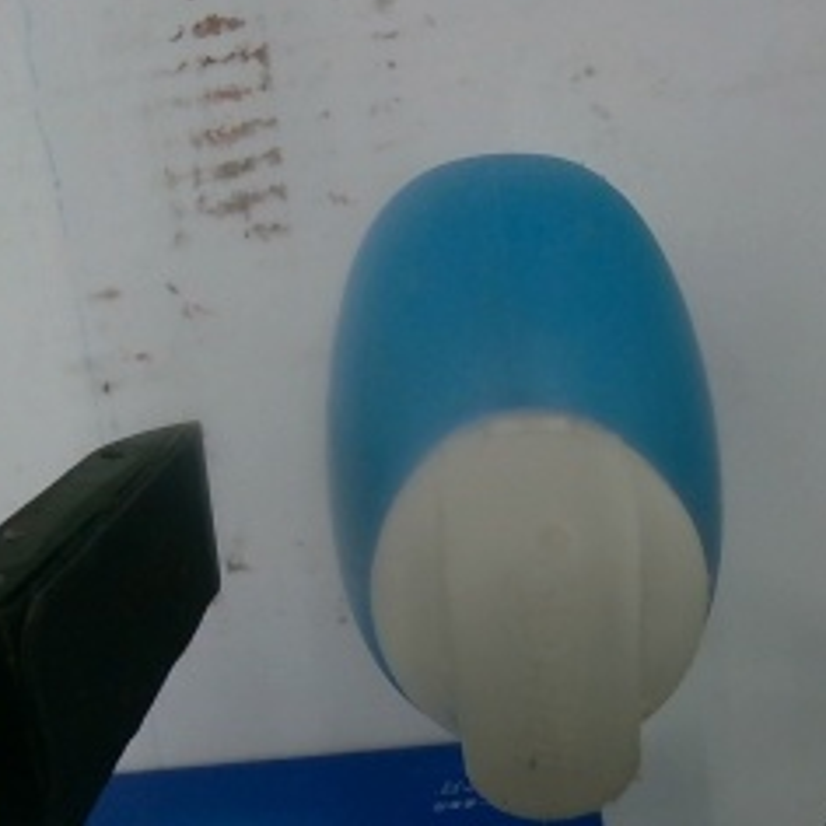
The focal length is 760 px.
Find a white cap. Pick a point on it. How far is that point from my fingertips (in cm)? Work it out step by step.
Where the fingertips would meet: pixel (534, 458), depth ≈ 11.4 cm
White cap: pixel (537, 572), depth ≈ 6.5 cm
Ahead = object depth - fingertip depth = 6.5 - 11.4 = -4.9 cm
Right of the fingertips ≈ -0.4 cm
Down from the fingertips ≈ 0.6 cm
Distance = √(ahead² + right² + down²) = √((-4.9)² + (-0.4)² + 0.6²) = 5.0 cm
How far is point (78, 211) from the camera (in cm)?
24.6
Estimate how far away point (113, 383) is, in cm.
25.3
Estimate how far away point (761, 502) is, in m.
0.258
